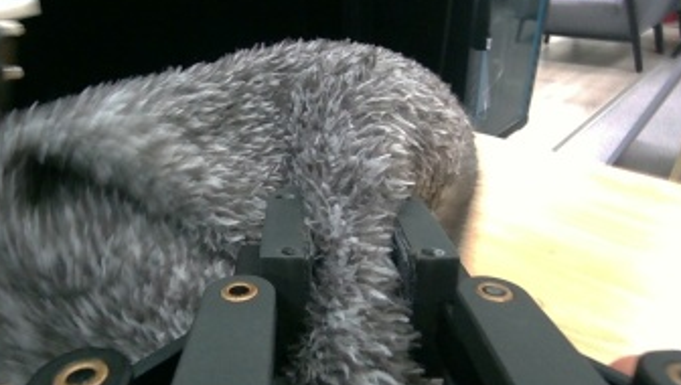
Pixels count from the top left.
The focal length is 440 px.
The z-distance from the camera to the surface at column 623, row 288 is 0.34 metres.
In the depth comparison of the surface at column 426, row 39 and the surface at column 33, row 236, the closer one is the surface at column 33, row 236.
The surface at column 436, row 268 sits 0.08 metres from the camera.
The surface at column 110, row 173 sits 0.10 metres from the camera.
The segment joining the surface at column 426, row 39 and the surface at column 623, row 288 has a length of 1.20 metres.
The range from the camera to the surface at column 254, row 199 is 0.11 metres.
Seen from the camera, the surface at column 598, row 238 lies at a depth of 0.39 metres.
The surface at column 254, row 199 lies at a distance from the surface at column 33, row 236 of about 0.05 metres.
